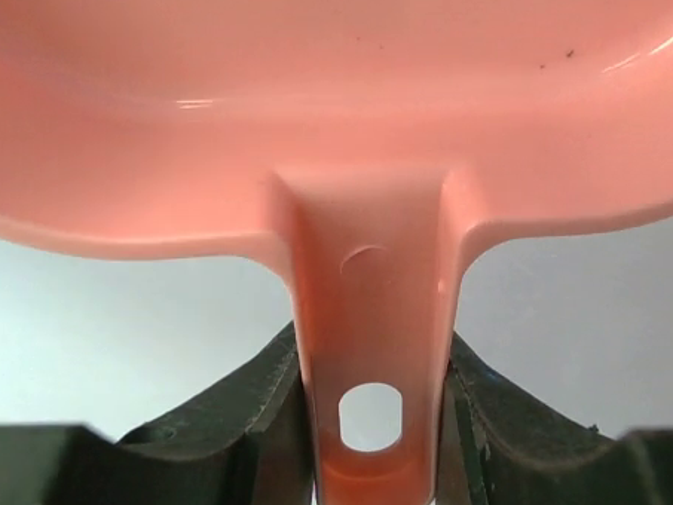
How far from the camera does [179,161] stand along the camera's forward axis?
0.090m

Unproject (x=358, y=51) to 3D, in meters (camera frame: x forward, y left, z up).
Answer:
(0.097, -0.004, 0.034)

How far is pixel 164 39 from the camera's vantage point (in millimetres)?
94

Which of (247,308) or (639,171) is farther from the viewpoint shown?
(247,308)

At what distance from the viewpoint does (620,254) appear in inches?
13.63

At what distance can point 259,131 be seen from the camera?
9.5cm

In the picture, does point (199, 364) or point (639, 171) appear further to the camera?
point (199, 364)

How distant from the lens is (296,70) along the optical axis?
99 mm

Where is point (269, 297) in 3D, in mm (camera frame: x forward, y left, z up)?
(272, 30, -21)

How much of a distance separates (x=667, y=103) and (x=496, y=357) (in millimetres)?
228

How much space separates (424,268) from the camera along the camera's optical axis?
9.3 cm

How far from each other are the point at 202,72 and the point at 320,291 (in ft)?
0.134

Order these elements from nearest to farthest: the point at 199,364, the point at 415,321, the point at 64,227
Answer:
1. the point at 64,227
2. the point at 415,321
3. the point at 199,364

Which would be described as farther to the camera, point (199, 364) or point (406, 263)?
point (199, 364)

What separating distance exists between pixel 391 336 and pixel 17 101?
0.068 m

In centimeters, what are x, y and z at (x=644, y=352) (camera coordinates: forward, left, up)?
(32.8, -18.1, -5.9)

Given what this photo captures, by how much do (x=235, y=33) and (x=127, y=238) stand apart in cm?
3.8

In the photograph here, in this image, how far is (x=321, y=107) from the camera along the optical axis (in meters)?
0.098

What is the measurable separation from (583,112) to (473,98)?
0.060ft

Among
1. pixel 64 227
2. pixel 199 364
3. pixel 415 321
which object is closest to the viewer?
pixel 64 227

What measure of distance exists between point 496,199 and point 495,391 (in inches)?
1.24

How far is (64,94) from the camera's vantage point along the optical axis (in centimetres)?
9.3

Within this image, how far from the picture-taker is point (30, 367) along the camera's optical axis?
23.4 cm
